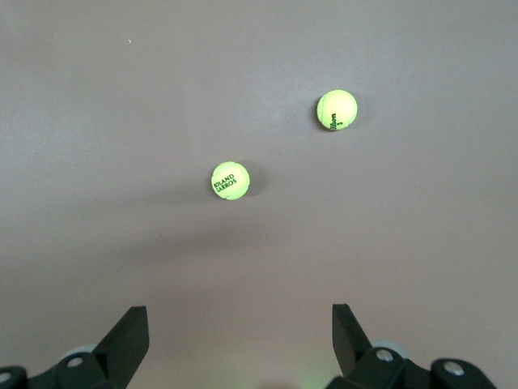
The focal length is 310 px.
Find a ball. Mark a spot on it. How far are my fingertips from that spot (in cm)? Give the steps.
Where the fingertips would meet: at (240, 310), depth ≈ 16.4 cm
Ball: at (337, 109), depth ≈ 52.2 cm
Ahead = object depth - fingertip depth = 52.2 - 16.4 = 35.8 cm
Right of the fingertips ≈ 13.8 cm
Down from the fingertips ≈ -20.4 cm
Straight-line distance = √(ahead² + right² + down²) = √(35.8² + 13.8² + (-20.4)²) = 43.5 cm
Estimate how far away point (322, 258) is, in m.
0.635
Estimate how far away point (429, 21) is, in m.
0.548
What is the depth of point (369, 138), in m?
0.589
